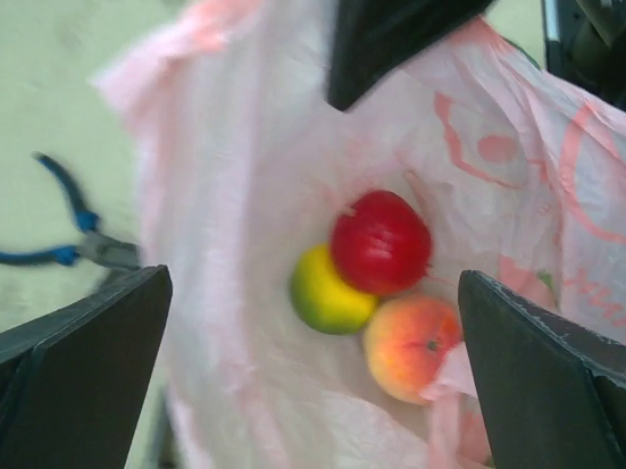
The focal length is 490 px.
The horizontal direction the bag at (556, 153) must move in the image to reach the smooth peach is left.
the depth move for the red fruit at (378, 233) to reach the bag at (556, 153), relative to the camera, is closer
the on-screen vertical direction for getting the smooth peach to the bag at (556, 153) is up
